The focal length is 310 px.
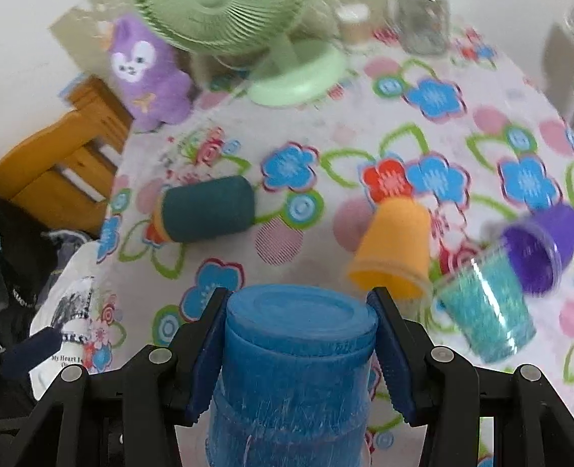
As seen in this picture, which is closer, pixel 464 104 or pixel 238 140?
pixel 464 104

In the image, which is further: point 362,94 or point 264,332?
point 362,94

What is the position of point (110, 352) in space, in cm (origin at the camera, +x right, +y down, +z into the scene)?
(-22.8, 15.6, 33.6)

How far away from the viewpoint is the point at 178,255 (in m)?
0.369

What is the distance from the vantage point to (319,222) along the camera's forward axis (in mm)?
327

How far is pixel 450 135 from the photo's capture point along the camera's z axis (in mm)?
323

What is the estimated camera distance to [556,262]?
0.537ft

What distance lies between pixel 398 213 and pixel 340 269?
3.25 inches

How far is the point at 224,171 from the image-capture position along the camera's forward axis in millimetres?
409

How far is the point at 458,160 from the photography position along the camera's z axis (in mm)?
304

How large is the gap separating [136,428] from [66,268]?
2.542 feet

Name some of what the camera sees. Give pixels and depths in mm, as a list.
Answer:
- floral tablecloth [530,123]: 290 mm
- blue cup [293,396]: 79 mm

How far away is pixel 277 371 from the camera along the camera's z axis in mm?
80

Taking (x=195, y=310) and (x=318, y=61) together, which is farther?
(x=318, y=61)

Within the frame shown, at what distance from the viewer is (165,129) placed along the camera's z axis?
51.4cm

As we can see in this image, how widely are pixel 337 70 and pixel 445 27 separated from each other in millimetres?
188

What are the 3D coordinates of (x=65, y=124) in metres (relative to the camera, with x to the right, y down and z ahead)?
(-0.481, -0.225, 0.514)

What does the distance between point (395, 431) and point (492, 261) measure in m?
0.159
